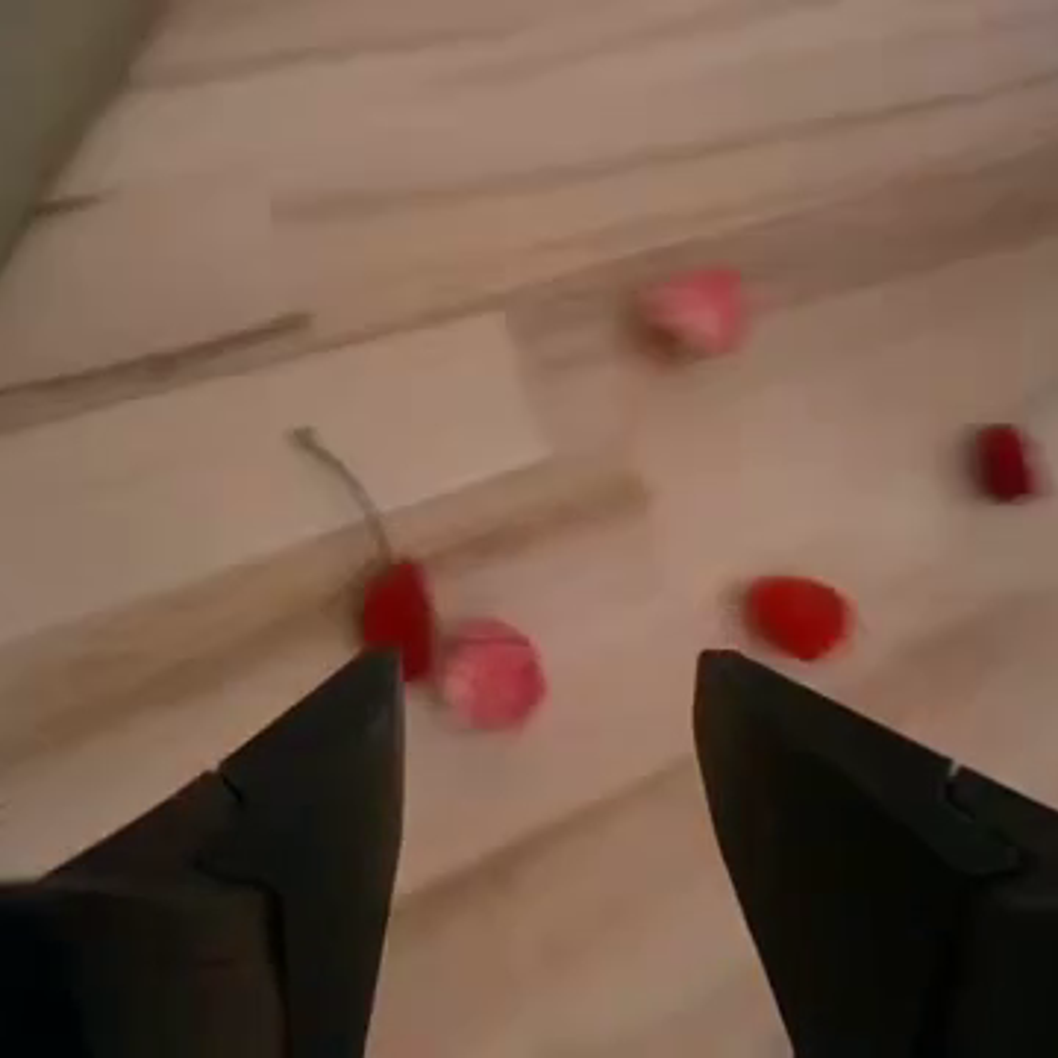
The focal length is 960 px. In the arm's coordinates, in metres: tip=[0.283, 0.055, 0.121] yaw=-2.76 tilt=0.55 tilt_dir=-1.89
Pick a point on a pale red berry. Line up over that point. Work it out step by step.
Pale red berry: pixel (489, 674)
Going straight down, the gripper lands at: (306, 646)
Error right in the picture ≈ 0.043 m
Error up in the picture ≈ -0.008 m
Picture right, in the arm's axes = (cos(yaw), sin(yaw)) = (cos(-2.76), sin(-2.76)) = (-0.928, -0.372)
Picture up, in the arm's axes = (-sin(yaw), cos(yaw)) = (0.372, -0.928)
Move = error right · picture right + error up · picture up = 0.043 · (-0.928, -0.372) + (-0.008) · (0.372, -0.928) = (-0.043, -0.009) m
Goal = tip + move = (0.283, 0.055) + (-0.043, -0.009) = (0.240, 0.046) m
Length of the move = √((-0.043)² + (-0.009)²) = 0.044 m
Lined up before moving (within 0.02 m)? 0.044 ≥ 0.02, so no
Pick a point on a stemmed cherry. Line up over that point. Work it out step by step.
Stemmed cherry: pixel (395, 612)
Going straight down, the gripper lands at: (306, 646)
Error right in the picture ≈ 0.022 m
Error up in the picture ≈ 0.009 m
Picture right, in the arm's axes = (cos(yaw), sin(yaw)) = (cos(-2.76), sin(-2.76)) = (-0.928, -0.372)
Picture up, in the arm's axes = (-sin(yaw), cos(yaw)) = (0.372, -0.928)
Move = error right · picture right + error up · picture up = 0.022 · (-0.928, -0.372) + 0.009 · (0.372, -0.928) = (-0.017, -0.017) m
Goal = tip + move = (0.283, 0.055) + (-0.017, -0.017) = (0.266, 0.038) m
Length of the move = √((-0.017)² + (-0.017)²) = 0.024 m
Lined up before moving (within 0.02 m)? 0.024 ≥ 0.02, so no
